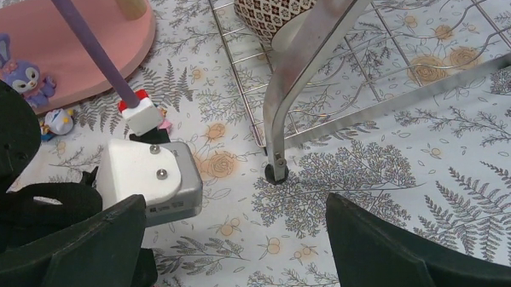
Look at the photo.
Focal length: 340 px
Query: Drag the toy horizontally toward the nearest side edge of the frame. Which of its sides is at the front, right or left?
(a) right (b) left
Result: (b)
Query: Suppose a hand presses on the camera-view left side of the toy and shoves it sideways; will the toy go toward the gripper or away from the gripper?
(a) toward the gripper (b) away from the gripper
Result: (a)
